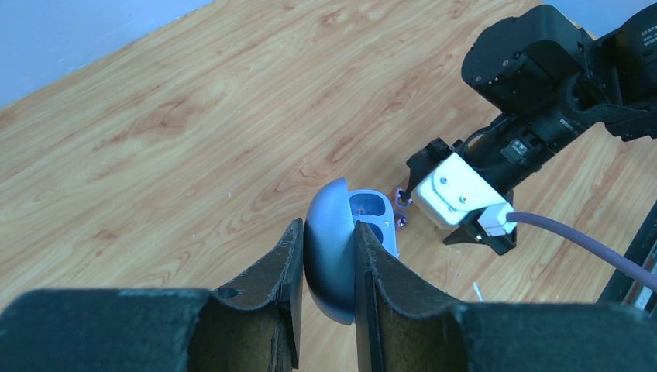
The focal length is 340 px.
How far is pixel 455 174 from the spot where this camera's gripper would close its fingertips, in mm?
141

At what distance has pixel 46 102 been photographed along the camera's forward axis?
44.3 centimetres

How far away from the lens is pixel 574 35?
0.233 metres

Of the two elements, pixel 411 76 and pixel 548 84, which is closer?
pixel 548 84

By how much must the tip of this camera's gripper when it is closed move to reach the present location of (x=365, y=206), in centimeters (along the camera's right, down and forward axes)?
(1.7, -0.9, 1.7)

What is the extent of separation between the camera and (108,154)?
42.2cm

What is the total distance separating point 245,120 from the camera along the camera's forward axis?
0.463 metres

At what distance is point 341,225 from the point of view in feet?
0.439

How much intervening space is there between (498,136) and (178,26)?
494 mm

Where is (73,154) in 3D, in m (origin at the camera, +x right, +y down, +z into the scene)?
(-0.329, -0.043, 0.417)

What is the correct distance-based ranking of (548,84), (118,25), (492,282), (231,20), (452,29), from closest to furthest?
(548,84)
(492,282)
(118,25)
(231,20)
(452,29)

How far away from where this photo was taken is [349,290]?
0.125 meters

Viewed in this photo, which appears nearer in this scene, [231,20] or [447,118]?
[447,118]

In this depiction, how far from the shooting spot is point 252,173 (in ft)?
1.418

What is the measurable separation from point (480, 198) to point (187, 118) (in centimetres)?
38.6

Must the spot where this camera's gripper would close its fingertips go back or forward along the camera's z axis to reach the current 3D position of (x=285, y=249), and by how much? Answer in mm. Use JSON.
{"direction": "back", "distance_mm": 43}

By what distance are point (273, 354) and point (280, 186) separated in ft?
1.215

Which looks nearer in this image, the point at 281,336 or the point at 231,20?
the point at 281,336

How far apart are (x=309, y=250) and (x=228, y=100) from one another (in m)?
0.398

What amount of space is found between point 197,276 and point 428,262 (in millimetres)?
269

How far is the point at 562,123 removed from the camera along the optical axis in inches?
10.48

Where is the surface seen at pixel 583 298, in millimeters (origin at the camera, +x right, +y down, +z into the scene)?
(307, 135, 409)

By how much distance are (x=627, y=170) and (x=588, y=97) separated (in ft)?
1.169

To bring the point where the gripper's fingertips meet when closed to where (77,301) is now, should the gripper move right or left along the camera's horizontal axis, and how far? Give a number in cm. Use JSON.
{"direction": "left", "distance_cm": 2.4}

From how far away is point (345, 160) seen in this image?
0.453m

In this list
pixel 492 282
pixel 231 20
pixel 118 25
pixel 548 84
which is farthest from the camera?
pixel 231 20

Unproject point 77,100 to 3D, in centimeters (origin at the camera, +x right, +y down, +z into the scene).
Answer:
(-34.9, -12.0, 44.9)
